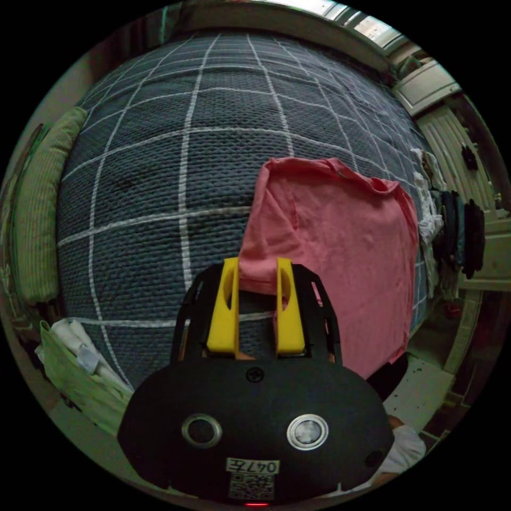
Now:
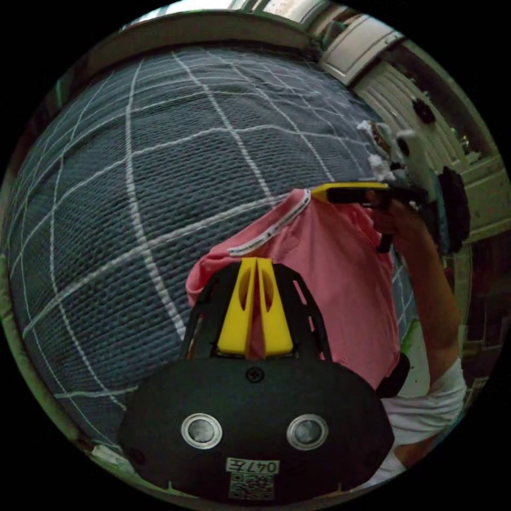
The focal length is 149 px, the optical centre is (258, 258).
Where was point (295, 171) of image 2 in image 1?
[365, 150]
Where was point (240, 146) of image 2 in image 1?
[338, 123]
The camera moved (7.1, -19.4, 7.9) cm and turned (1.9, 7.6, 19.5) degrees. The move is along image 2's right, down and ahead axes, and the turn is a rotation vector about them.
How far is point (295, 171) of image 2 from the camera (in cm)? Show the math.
Same point in image 1: (365, 150)
Lens distortion: too large to triangulate
Depth ≈ 22.4 cm
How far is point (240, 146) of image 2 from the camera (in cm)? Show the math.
Same point in image 1: (338, 123)
Lens distortion: too large to triangulate
Depth ≈ 19.3 cm
